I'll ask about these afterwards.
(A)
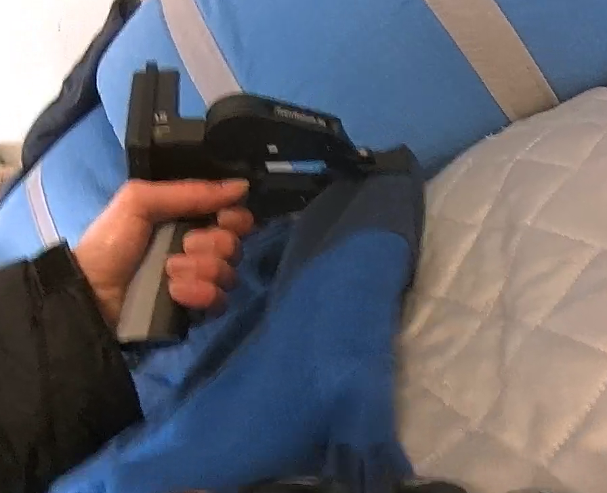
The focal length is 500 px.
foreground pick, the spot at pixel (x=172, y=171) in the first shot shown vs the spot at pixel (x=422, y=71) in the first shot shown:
the spot at pixel (x=172, y=171) in the first shot shown
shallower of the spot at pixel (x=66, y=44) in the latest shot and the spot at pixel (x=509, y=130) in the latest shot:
the spot at pixel (x=509, y=130) in the latest shot
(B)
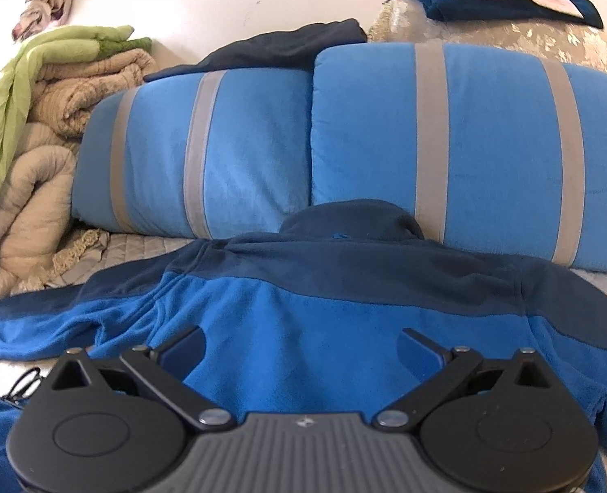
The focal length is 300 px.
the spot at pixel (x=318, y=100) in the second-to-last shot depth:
40.7 cm
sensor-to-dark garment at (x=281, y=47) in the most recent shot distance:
47.3 cm
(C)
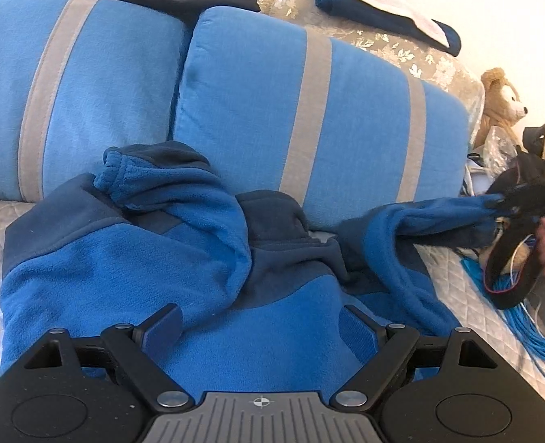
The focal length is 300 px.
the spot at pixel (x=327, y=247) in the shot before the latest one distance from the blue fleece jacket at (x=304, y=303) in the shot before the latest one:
9.3 cm
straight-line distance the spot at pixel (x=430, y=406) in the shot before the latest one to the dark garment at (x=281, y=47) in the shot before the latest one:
58.1 cm
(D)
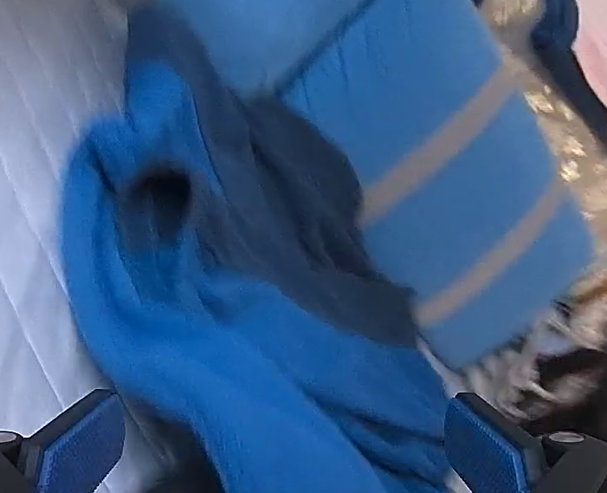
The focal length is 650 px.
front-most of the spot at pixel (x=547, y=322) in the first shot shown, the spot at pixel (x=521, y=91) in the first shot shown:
the spot at pixel (x=547, y=322) in the first shot shown
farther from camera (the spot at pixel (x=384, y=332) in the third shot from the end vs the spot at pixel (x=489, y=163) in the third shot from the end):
the spot at pixel (x=489, y=163) in the third shot from the end
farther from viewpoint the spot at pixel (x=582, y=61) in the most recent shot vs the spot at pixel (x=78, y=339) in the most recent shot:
the spot at pixel (x=582, y=61) in the most recent shot
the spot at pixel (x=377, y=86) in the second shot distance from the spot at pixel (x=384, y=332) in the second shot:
34.4 cm
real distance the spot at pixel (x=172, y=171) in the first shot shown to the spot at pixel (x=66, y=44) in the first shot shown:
85.6 cm
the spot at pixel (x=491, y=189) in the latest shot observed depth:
78.0 cm
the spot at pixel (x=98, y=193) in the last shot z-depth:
35.7 cm
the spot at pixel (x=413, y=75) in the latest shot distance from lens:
67.9 cm
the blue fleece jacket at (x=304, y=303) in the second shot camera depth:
30.3 cm
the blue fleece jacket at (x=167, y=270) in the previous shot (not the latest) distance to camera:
23.4 cm
